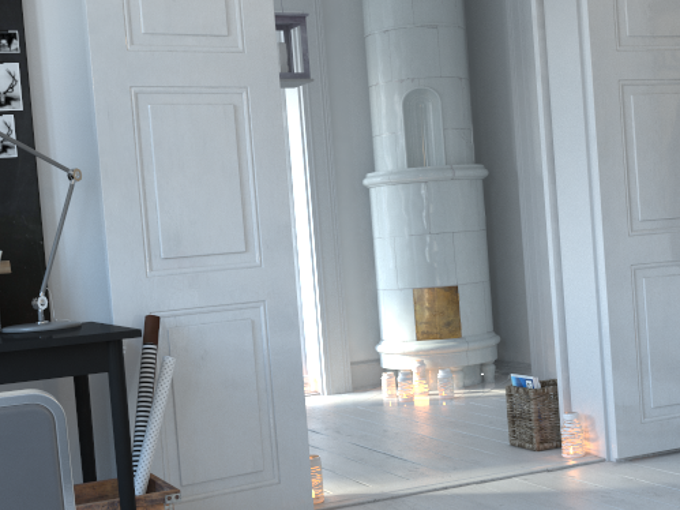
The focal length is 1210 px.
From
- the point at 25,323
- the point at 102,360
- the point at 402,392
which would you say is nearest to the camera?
the point at 102,360

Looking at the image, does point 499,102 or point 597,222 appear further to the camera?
point 499,102

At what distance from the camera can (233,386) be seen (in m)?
4.02

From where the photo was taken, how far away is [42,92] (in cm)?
391

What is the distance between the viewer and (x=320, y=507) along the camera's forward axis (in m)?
4.27

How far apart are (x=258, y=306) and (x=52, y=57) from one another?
104 centimetres

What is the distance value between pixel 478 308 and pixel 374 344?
2.55 ft

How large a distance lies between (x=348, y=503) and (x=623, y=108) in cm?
185

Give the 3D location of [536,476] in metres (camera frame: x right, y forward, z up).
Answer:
(0.75, 4.55, -0.84)

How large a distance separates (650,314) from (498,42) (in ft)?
10.8

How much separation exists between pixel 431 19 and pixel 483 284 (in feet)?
5.29

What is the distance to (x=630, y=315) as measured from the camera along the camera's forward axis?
4.68 meters

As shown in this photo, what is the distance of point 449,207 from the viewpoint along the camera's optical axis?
23.6 ft

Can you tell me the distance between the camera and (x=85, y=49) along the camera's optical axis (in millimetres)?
3966

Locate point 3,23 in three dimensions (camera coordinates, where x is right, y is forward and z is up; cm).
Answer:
(-104, 382, 72)

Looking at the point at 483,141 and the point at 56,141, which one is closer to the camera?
the point at 56,141

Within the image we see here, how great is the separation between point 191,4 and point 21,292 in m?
1.08

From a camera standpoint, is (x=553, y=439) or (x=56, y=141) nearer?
(x=56, y=141)

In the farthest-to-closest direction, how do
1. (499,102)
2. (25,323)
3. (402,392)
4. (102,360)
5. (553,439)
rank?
(499,102)
(402,392)
(553,439)
(25,323)
(102,360)

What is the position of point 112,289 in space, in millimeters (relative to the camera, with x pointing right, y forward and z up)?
(-712, 3807, -110)

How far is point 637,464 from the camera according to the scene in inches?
182

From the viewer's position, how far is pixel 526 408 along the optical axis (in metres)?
5.12

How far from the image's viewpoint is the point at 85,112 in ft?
13.0
